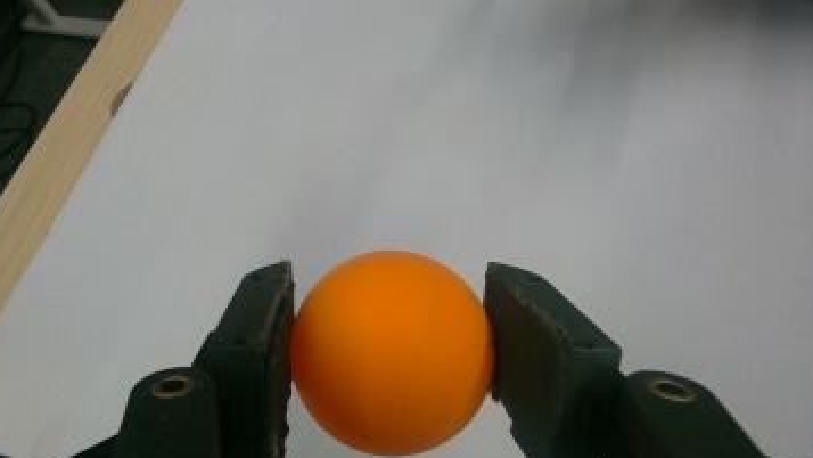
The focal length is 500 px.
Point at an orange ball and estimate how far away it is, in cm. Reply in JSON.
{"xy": [390, 349], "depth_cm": 7.6}
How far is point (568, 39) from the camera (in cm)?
35.6
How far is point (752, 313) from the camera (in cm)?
26.4
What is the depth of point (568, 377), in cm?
6.3
